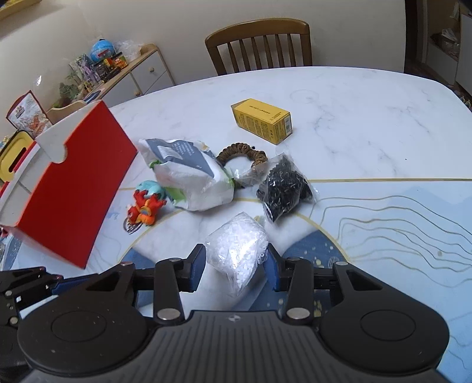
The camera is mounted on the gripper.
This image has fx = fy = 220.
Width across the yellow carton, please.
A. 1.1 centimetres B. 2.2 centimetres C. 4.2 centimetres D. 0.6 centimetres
C

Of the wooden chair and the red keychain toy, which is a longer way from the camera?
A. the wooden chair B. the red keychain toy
A

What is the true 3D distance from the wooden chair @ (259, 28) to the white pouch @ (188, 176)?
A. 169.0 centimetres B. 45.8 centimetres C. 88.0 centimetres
C

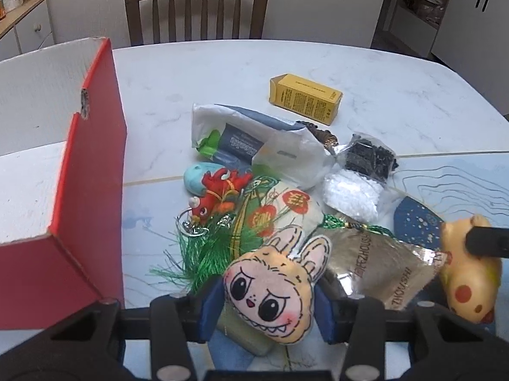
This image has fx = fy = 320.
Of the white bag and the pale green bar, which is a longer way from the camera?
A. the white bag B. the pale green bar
A

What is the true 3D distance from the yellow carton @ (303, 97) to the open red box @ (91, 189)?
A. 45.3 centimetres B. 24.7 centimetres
B

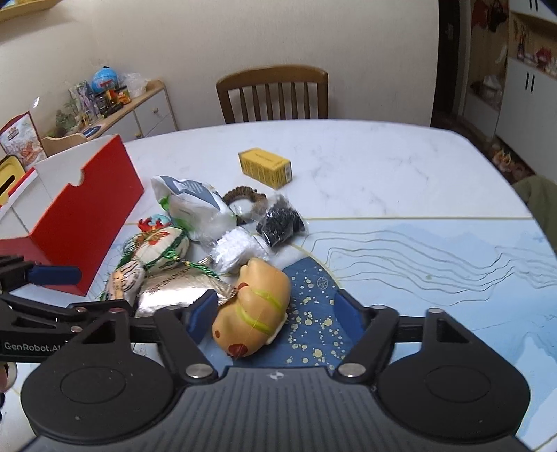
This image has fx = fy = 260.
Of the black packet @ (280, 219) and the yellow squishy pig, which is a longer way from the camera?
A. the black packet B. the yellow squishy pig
A

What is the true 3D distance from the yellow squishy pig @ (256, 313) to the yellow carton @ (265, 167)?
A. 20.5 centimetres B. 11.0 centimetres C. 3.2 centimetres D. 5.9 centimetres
A

